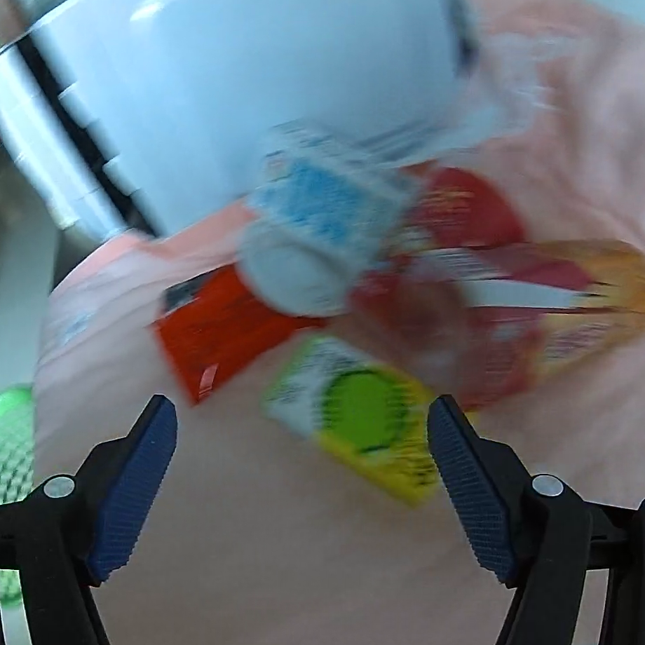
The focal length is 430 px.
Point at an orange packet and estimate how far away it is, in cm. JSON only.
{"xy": [223, 333], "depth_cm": 27.6}
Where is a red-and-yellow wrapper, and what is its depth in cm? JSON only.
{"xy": [567, 284], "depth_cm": 15.5}
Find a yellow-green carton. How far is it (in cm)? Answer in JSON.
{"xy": [357, 417], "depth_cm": 18.4}
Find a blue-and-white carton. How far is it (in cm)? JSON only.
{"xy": [329, 200], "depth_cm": 26.5}
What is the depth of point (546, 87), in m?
0.250
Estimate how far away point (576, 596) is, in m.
0.041
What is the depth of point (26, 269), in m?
1.817
